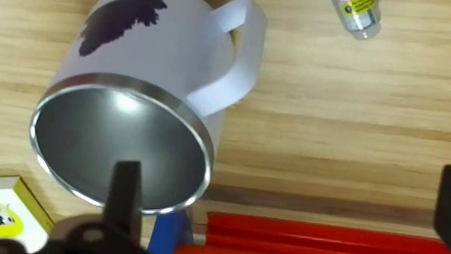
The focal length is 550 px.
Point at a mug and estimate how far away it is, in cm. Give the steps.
Pixel: (152, 76)
Edges: (67, 52), (221, 124)
Size in pixels = √((221 - 67)² + (124 - 52)²) = 170 px
True size ≈ 8.2 cm
Depth = focal length · true size / size in pixels = 550 · 8.2 / 170 = 26.5 cm
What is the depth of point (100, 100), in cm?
24.8
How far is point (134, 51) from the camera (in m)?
0.25
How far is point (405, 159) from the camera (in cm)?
37.3
